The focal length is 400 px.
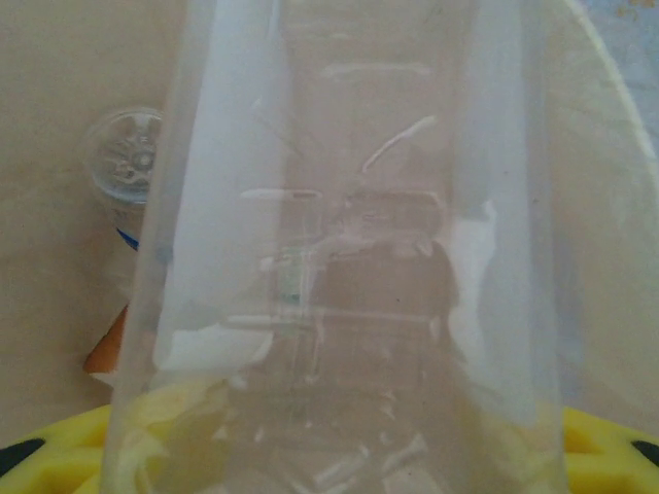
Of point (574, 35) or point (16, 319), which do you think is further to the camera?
point (574, 35)

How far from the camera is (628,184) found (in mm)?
358

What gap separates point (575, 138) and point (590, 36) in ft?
0.302

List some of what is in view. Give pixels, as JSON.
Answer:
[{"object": "clear bottle", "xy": [351, 236]}]

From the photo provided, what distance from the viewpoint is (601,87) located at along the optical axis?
14.41 inches

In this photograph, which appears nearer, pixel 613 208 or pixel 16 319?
pixel 16 319

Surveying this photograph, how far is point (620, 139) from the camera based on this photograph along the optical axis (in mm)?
358

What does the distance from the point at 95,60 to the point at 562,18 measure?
16.74 inches

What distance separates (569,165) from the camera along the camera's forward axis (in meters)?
0.412

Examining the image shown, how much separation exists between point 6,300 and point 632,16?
55.1 centimetres

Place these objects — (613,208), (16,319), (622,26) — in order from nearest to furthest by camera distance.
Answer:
1. (16,319)
2. (622,26)
3. (613,208)

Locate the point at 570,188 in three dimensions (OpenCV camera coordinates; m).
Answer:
(0.247, -0.057, 0.417)

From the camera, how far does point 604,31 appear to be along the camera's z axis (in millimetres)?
354

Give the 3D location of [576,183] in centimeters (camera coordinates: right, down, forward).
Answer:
(24.9, -6.2, 41.0)

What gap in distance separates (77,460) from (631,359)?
18.04 inches

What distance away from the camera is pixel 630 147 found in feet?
1.148

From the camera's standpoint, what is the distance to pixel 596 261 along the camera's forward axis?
0.404 metres

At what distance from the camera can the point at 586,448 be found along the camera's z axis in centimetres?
6.4
